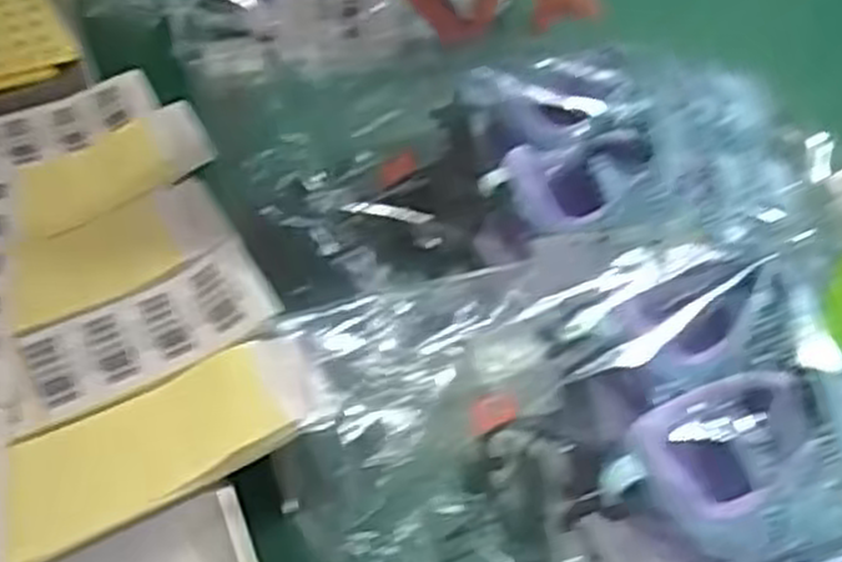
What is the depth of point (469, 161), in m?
0.477
